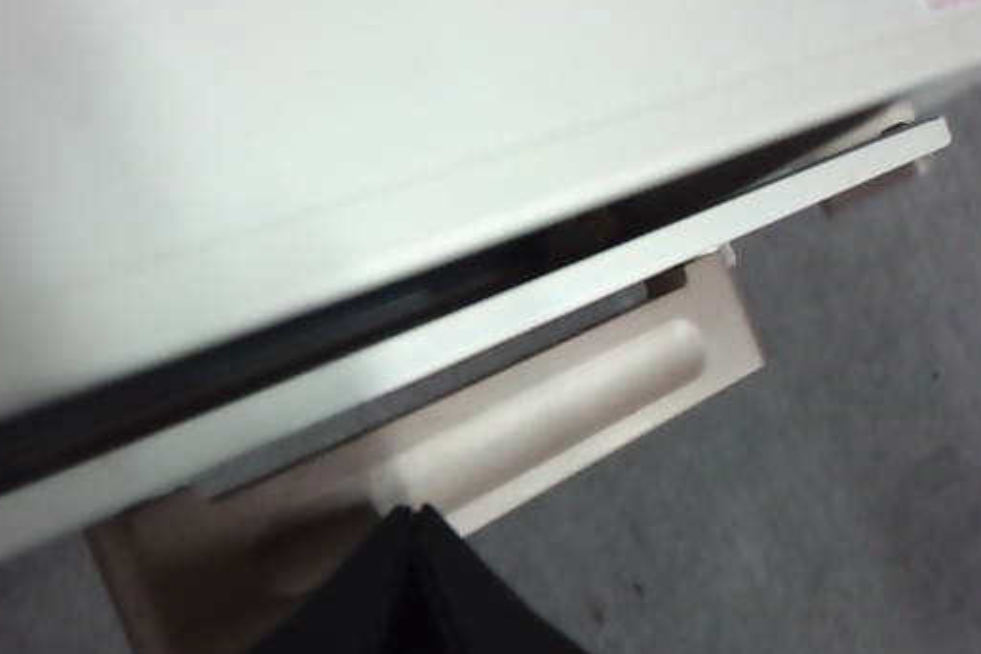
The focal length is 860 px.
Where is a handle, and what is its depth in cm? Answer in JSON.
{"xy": [550, 419], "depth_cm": 13.4}
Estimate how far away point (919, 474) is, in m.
0.456
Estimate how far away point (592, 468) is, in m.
0.377
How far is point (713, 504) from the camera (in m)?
0.398
